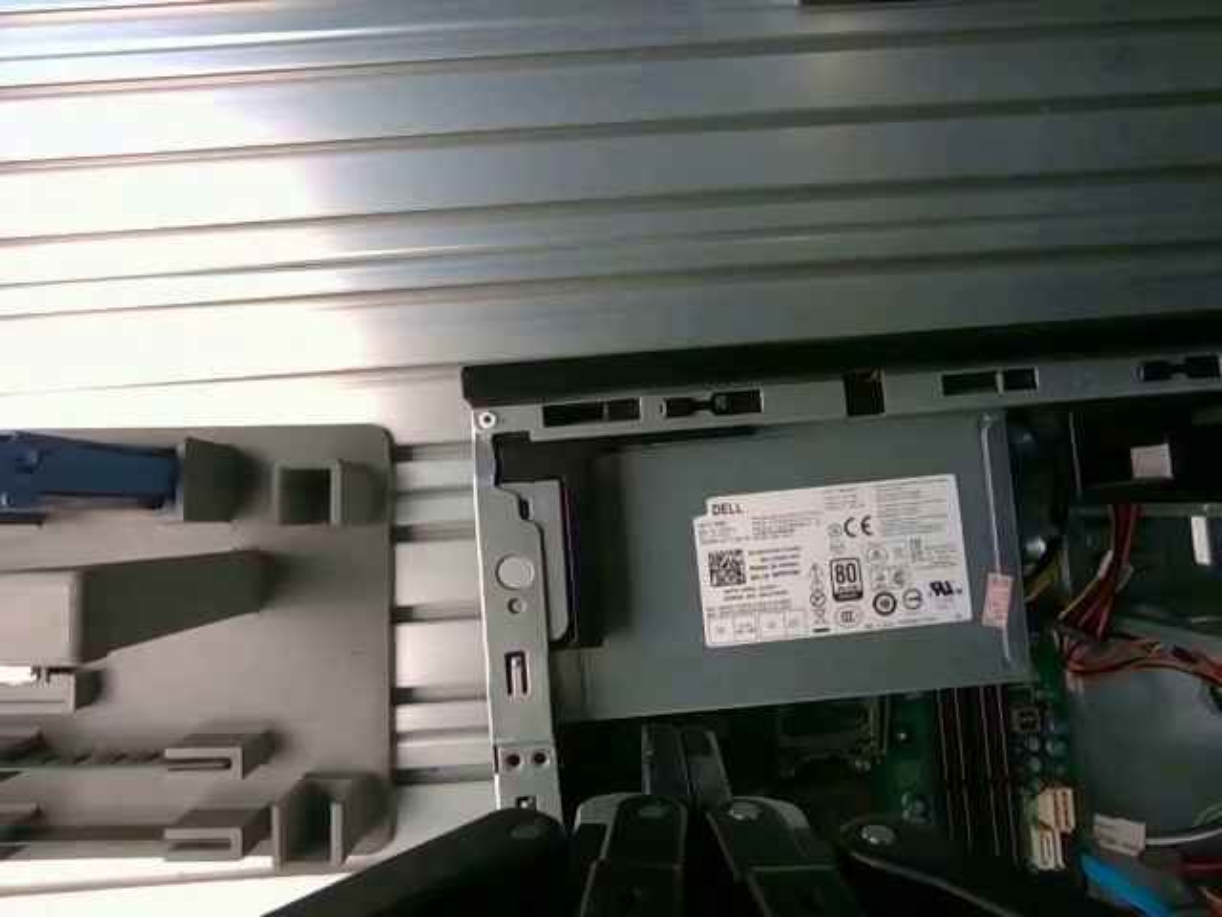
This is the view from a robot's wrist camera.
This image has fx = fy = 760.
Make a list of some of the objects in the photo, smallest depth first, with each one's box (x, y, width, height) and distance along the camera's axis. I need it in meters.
1. gray power supply unit: [554, 415, 473, 303]; 0.217 m
2. blue plastic part: [0, 432, 178, 80]; 0.249 m
3. gray plastic tray: [0, 426, 393, 438]; 0.364 m

